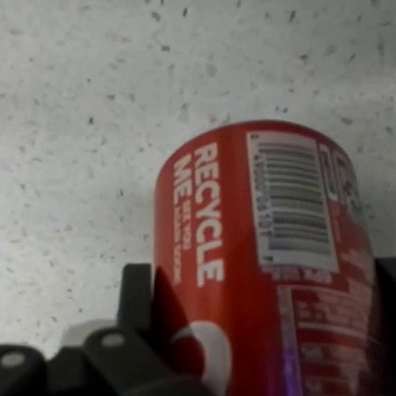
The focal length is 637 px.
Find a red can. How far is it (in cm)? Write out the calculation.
Position in the image: (266, 268)
Edges: (157, 307), (374, 266)
Size in the image = √((374 − 157)² + (307 − 266)²) = 221 px
Real size ≈ 5.2 cm
Distance from the camera = focal length × real size / size in the image = 637 × 5.2 / 221 = 15.0 cm
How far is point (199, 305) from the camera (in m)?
0.14
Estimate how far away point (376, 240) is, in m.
0.23
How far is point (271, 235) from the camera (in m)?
0.14
